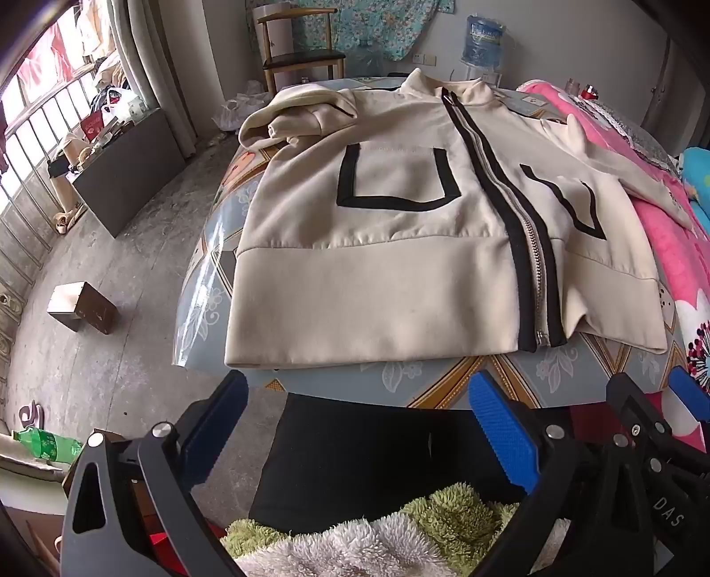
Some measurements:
Let me know the depth of the patterned table at (443, 378). Give it in inches. Roughly is fine. 7in
Give the depth of the point at (283, 179) relative to the camera. Give it in inches. Roughly is fine. 10in
I'd like the distance from the camera to the sleeve at (293, 120). Give it in inches. Roughly is fine. 11in
Compute the depth of the zip at (535, 248) in camera coordinates. Give it in inches. Roughly is fine. 7in
From where the camera is, is the point at (282, 274) the more distant one compared to the point at (226, 207)? nope
The point at (295, 230) or the point at (311, 122), farther from camera? the point at (311, 122)
Please estimate how far the patterned table at (443, 378) lies from the zip at (535, 248). Give it in inches. Roughly is fine. 5in
